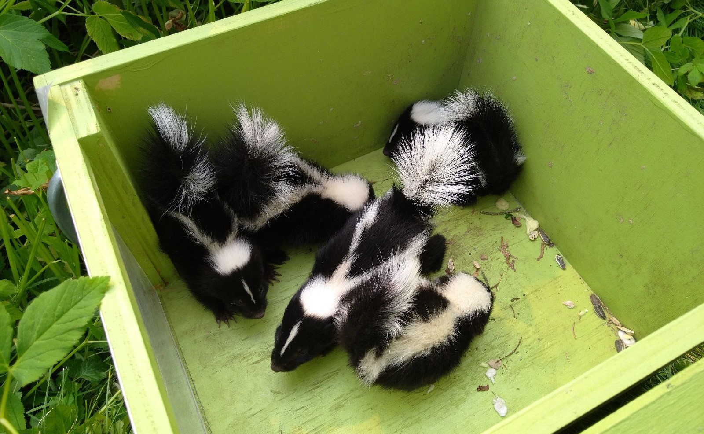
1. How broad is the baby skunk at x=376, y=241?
7.3 centimeters
